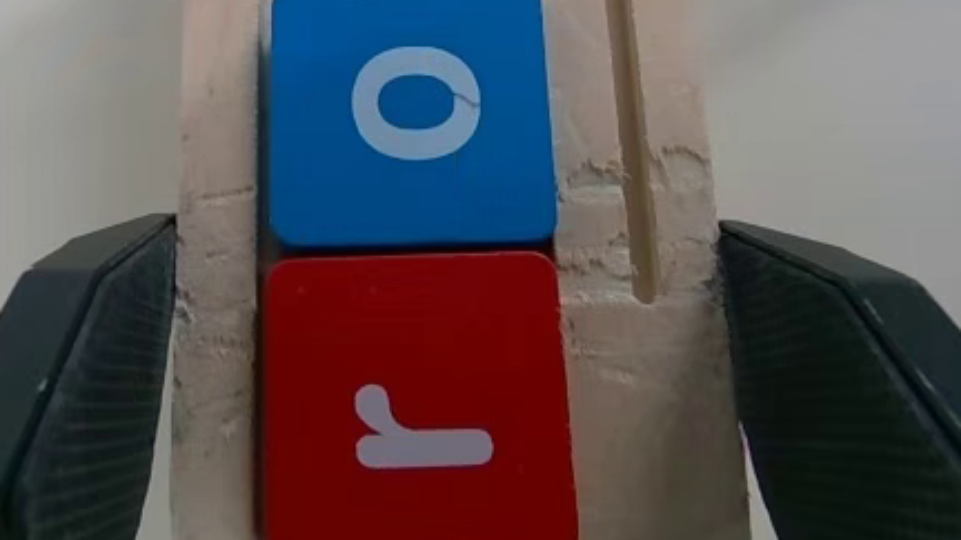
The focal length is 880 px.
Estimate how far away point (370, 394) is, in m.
0.089
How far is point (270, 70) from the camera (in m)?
0.101
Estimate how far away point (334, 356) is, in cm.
9.0
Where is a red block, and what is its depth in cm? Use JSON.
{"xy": [414, 367], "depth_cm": 8.9}
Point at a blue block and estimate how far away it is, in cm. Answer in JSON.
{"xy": [410, 112], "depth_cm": 9.8}
